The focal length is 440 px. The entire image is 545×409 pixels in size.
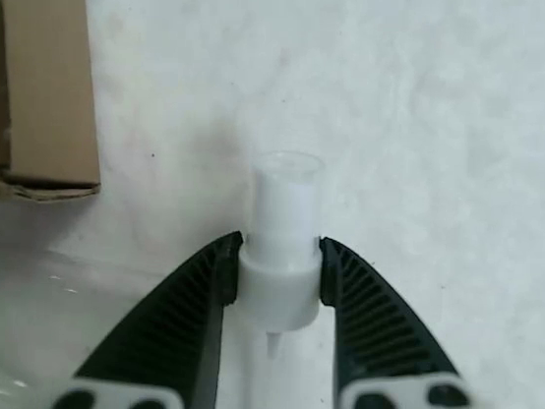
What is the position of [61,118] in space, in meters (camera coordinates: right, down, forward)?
(-0.062, -0.025, 0.134)

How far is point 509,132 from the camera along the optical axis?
0.152 meters

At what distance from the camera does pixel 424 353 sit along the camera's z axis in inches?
3.55

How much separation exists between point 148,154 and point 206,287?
0.207ft

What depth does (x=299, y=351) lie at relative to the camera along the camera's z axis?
0.500 ft

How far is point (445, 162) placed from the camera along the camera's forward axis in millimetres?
152

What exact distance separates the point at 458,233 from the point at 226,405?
99mm

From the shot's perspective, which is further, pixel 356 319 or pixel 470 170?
pixel 470 170

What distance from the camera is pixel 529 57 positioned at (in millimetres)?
152

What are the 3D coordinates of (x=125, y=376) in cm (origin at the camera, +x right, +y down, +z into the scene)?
(-2.7, 3.2, 8.5)

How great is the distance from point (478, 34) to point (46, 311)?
177 millimetres

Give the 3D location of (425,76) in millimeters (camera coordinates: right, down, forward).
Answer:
(54, -45, 153)

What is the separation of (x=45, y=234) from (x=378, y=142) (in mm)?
118

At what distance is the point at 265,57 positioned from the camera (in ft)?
0.512

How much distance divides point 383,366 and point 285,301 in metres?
0.043

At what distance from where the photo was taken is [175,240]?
6.12 inches

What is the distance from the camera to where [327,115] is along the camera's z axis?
6.08 inches

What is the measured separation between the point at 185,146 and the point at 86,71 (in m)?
0.041

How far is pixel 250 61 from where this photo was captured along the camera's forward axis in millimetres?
156

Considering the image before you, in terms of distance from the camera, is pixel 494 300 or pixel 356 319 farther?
pixel 494 300
